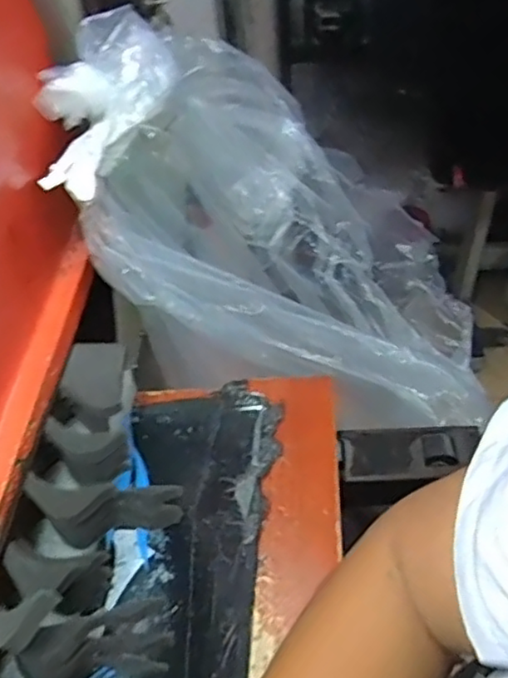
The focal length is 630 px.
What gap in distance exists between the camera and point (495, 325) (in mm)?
2043

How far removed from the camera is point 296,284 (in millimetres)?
790

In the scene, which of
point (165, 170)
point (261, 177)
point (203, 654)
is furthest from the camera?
point (261, 177)

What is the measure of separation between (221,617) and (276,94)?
0.56m

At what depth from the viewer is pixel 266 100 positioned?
0.73 meters

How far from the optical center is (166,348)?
70.8 cm

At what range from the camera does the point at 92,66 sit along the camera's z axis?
615mm

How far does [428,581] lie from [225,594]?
237mm

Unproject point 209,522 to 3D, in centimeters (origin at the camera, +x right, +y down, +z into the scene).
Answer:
(-3.8, 16.3, 58.3)

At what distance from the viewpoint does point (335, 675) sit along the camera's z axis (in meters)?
0.34

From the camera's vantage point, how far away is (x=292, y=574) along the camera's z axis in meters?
0.54

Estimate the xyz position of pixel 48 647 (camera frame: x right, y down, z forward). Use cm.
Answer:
(-14.2, 21.6, 47.5)

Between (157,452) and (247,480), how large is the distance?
0.10 meters

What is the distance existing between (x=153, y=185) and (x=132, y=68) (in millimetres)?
110

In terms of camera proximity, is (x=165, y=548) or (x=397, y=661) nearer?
(x=397, y=661)

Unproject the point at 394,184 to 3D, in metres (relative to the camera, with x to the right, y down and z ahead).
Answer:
(0.478, -0.527, 2.068)

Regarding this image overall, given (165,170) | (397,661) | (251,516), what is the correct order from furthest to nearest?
(165,170) → (251,516) → (397,661)

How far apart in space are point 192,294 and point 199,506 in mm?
202

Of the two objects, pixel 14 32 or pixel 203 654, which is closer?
pixel 203 654

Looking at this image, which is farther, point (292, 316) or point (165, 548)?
point (292, 316)

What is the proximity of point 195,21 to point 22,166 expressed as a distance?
97.8 cm

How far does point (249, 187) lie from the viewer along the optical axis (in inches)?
28.71

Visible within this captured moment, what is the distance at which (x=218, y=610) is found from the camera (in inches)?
20.72
